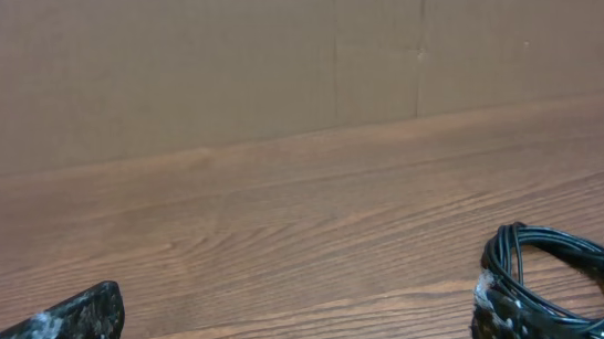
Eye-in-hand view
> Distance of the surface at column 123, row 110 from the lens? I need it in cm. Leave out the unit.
57.2
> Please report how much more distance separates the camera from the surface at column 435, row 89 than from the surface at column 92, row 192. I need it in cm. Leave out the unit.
13.1
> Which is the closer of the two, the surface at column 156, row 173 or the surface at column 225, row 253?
surface at column 225, row 253
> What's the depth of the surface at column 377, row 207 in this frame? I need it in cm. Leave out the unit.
41.8
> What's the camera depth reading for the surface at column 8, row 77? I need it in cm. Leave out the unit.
52.6
